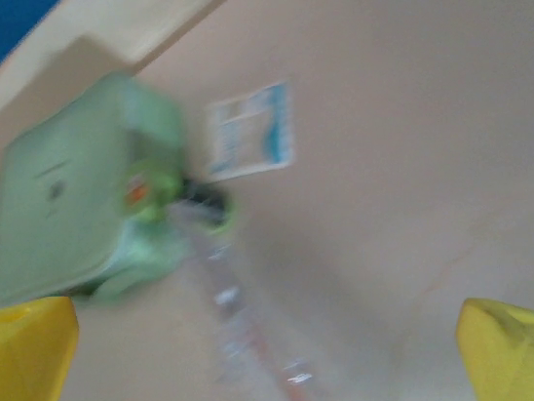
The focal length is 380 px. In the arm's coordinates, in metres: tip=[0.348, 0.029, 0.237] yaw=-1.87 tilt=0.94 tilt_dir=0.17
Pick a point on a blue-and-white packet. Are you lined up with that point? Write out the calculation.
Blue-and-white packet: at (249, 130)
Going straight down, the gripper lands at: (430, 315)
Gap right in the image: about -0.152 m
Gap up in the image: about 0.181 m
Image right, in the arm's axes = (cos(yaw), sin(yaw)) = (cos(-1.87), sin(-1.87)) = (-0.295, -0.956)
Image up, in the arm's axes = (-sin(yaw), cos(yaw)) = (0.956, -0.295)
Move = gap right * image right + gap up * image up = -0.152 * (-0.295, -0.956) + 0.181 * (0.956, -0.295) = (0.218, 0.092) m
Target = tip + move = (0.348, 0.029) + (0.218, 0.092) = (0.566, 0.121) m
Distance to move = sqrt(0.218^2 + 0.092^2) = 0.237 m
Lined up (within 0.02 m)? 0.237 >= 0.02, so no
